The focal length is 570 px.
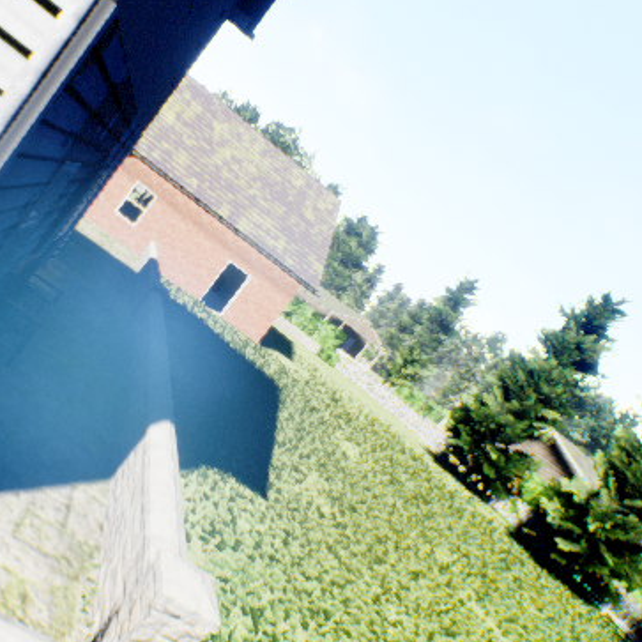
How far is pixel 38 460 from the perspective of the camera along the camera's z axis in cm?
529

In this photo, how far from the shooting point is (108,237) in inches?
808

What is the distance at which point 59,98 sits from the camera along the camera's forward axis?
288 cm

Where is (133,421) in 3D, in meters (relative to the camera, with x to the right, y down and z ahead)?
(-2.33, 1.24, 6.75)

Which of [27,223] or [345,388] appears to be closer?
[27,223]

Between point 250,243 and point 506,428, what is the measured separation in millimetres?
16577

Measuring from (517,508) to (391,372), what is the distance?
2610cm

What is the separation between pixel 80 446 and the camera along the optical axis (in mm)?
6126

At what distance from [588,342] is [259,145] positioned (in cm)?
1939

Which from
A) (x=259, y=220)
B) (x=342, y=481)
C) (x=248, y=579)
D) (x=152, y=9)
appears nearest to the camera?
(x=152, y=9)

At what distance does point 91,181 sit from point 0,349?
276cm

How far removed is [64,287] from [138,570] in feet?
27.1

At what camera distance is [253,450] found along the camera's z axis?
1085 cm

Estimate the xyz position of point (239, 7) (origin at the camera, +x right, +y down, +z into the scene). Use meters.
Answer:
(-1.83, -6.93, 11.99)

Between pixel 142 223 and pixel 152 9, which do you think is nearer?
pixel 152 9

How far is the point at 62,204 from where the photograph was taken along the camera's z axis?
6.58 meters

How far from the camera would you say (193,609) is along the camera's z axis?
352 cm

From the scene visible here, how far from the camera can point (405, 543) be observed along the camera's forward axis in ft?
42.7

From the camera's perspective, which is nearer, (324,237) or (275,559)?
(275,559)

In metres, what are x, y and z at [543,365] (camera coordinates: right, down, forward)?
(10.72, 2.08, 30.86)

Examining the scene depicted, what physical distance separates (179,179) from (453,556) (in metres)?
15.8

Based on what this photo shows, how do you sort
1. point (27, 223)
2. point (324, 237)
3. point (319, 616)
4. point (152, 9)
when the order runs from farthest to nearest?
point (324, 237) > point (319, 616) > point (27, 223) > point (152, 9)

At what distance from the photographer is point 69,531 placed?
479cm
